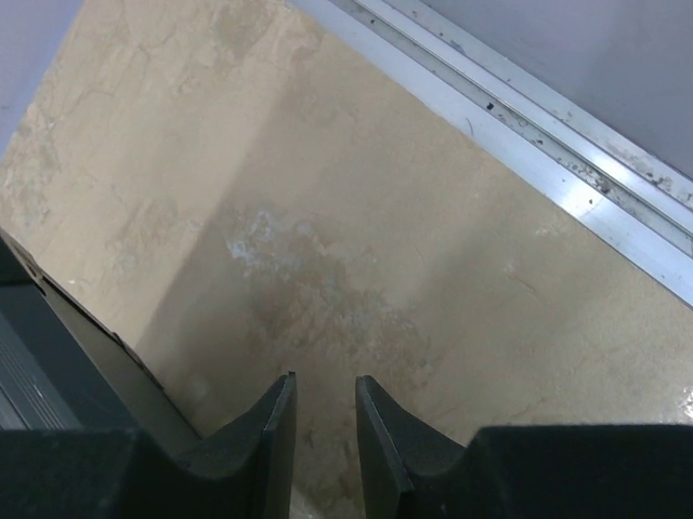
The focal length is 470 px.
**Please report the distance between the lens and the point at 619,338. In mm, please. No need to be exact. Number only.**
253

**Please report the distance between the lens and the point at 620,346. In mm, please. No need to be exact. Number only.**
253

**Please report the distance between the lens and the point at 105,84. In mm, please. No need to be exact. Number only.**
376

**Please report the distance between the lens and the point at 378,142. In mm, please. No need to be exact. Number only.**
297

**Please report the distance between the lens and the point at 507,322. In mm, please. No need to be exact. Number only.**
272

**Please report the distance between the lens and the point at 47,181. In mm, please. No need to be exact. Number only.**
402

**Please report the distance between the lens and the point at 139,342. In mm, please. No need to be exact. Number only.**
368

